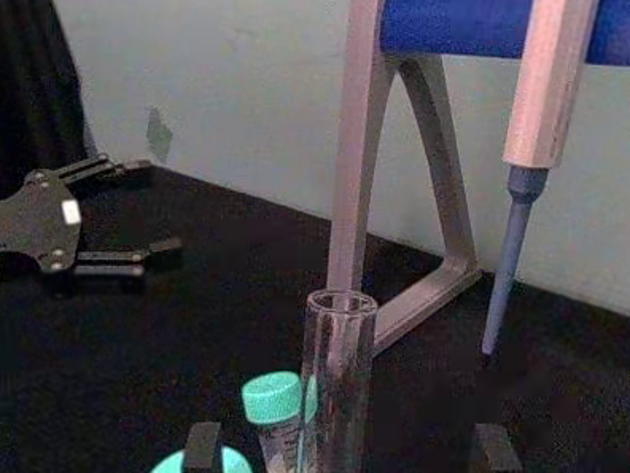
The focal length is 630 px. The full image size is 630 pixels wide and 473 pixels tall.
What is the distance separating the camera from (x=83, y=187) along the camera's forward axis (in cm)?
40.8

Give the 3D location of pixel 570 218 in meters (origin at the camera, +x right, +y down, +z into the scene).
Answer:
(0.188, -0.013, 0.459)

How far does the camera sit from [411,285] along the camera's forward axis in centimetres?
52.4

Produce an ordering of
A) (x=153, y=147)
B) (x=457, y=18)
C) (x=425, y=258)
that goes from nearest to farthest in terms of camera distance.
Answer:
1. (x=457, y=18)
2. (x=425, y=258)
3. (x=153, y=147)

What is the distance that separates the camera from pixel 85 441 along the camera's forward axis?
39.0 centimetres

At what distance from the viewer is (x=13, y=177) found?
995 millimetres

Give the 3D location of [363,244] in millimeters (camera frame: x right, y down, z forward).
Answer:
(31, 5, 399)

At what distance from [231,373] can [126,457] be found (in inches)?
3.63

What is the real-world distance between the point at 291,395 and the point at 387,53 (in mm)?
227

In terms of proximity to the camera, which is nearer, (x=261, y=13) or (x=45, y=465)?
(x=45, y=465)

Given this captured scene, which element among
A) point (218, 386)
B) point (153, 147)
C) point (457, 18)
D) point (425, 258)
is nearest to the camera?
point (457, 18)

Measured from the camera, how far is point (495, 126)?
47.6cm

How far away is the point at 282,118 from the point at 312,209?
3.99 inches

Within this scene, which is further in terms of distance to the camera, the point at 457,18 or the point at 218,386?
the point at 218,386

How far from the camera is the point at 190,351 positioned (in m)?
0.467

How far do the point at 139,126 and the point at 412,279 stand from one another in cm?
51.8

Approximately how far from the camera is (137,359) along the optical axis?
0.465m

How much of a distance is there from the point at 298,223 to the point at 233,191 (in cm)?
14.1

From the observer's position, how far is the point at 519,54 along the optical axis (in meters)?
0.305

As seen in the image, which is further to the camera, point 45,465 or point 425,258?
point 425,258

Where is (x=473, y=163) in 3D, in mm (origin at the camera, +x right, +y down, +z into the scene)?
(127, -59, 502)

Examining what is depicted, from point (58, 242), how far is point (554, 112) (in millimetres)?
269

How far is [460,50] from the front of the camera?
0.328 meters
